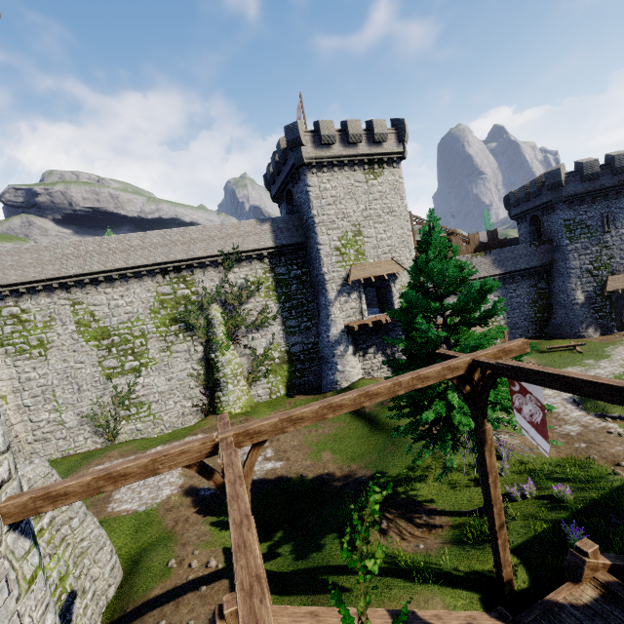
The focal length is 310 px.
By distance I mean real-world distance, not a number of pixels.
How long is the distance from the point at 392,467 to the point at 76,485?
13.6m

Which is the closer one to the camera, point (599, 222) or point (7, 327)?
point (7, 327)

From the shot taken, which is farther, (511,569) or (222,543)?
(222,543)

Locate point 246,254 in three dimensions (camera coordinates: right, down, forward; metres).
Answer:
(-5.79, -5.02, 27.45)

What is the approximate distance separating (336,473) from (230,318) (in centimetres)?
1597

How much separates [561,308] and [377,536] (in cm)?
3269

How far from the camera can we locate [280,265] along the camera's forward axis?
28859mm

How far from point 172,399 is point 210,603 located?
18.4m

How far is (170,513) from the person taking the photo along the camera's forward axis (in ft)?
49.5

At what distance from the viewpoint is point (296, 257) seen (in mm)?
29344

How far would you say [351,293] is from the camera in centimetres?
2791

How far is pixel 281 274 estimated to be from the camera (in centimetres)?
2891

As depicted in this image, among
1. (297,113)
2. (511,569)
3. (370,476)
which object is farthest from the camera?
(297,113)

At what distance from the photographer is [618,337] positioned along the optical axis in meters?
29.9

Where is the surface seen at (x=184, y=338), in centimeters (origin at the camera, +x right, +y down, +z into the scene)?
(-1076, 227, 2639)

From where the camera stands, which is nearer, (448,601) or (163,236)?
(448,601)

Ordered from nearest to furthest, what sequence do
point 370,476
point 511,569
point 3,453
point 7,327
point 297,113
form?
1. point 3,453
2. point 511,569
3. point 370,476
4. point 7,327
5. point 297,113

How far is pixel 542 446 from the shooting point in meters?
7.09

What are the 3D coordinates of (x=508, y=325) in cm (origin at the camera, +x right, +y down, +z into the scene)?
(2141, 143, 3400)

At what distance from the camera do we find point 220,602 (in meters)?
10.0

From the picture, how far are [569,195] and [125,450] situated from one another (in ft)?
147

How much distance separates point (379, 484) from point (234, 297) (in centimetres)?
1868

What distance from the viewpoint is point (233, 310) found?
90.6ft
